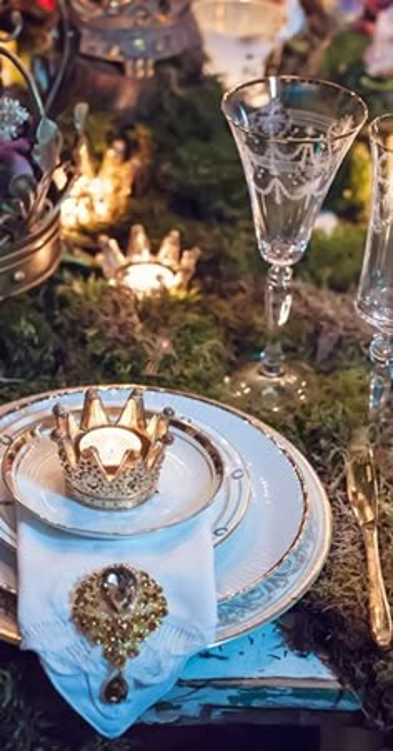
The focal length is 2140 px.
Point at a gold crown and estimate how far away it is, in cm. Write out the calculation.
Location: (112, 452)
Endpoints: (57, 445), (164, 457)
Size in pixels = √((164 - 57)² + (457 - 445)²) = 108 px
True size ≈ 6.4 cm
Depth = focal length · true size / size in pixels = 2140 · 6.4 / 108 = 126.8 cm
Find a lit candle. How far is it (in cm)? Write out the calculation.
Location: (110, 443)
Endpoints: (80, 442), (140, 447)
Size in pixels = √((140 - 80)² + (447 - 442)²) = 60 px
True size ≈ 3.6 cm
Depth = focal length · true size / size in pixels = 2140 · 3.6 / 60 = 128.4 cm
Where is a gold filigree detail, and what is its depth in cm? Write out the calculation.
Location: (119, 616)
Endpoints: (114, 703), (122, 563)
Size in pixels = √((122 - 114)² + (703 - 563)²) = 140 px
True size ≈ 7.9 cm
Depth = focal length · true size / size in pixels = 2140 · 7.9 / 140 = 120.8 cm
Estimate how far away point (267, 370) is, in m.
1.49
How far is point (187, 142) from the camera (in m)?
1.69
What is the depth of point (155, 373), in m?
1.45
